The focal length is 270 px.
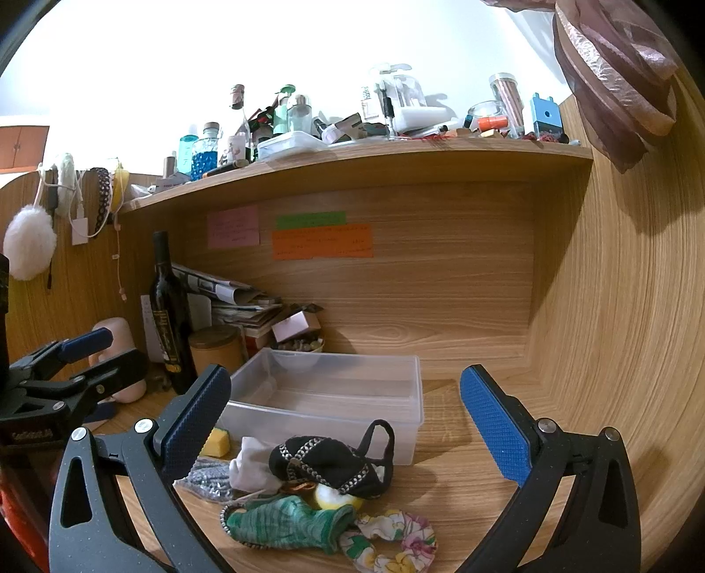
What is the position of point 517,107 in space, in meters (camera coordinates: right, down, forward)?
(0.283, -0.304, 0.302)

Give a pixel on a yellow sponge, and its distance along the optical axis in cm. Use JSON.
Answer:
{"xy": [216, 442], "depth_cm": 26.9}

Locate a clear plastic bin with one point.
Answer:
(326, 397)

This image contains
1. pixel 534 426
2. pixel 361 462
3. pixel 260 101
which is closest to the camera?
pixel 534 426

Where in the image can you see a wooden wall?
(617, 308)

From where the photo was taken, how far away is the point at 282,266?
55.2cm

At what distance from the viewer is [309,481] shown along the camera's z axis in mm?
215

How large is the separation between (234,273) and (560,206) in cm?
64.6

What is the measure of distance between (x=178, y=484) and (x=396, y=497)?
0.25 meters

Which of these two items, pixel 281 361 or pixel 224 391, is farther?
pixel 281 361

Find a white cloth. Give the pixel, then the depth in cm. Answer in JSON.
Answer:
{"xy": [254, 465], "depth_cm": 20.8}

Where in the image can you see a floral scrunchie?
(392, 542)

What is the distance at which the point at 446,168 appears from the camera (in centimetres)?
32.3

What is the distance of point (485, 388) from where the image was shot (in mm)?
87

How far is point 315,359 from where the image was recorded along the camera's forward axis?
0.42 meters

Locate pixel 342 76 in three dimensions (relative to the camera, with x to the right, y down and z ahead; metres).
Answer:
(-0.007, -0.447, 0.434)

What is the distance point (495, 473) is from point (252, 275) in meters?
0.57

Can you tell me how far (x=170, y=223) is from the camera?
53.9 cm

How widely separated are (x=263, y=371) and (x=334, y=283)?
0.709ft

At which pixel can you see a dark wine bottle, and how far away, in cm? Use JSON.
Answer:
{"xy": [170, 317], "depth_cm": 38.1}

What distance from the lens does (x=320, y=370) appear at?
0.42 meters

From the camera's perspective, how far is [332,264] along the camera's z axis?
526 millimetres

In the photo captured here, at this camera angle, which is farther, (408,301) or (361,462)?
(408,301)
